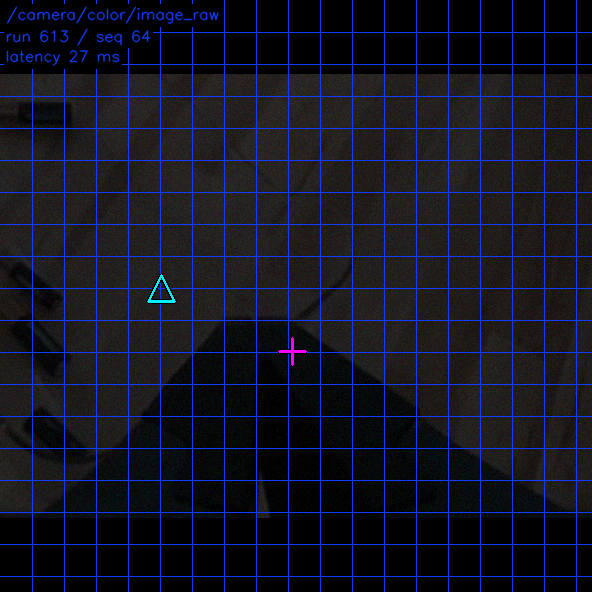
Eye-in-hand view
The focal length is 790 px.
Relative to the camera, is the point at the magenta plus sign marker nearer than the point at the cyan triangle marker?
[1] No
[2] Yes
2
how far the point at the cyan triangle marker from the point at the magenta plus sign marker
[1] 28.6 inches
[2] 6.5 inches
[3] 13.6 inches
3
